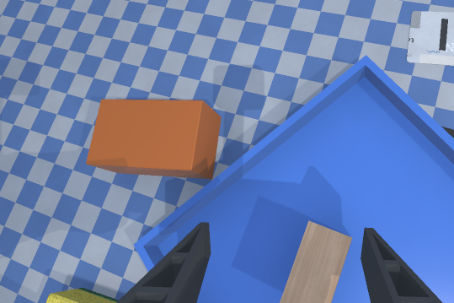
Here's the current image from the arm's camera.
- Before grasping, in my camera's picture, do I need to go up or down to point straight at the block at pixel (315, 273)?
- Down
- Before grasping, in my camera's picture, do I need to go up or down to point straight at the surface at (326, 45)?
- Up
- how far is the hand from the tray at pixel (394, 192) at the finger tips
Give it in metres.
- 0.163 m
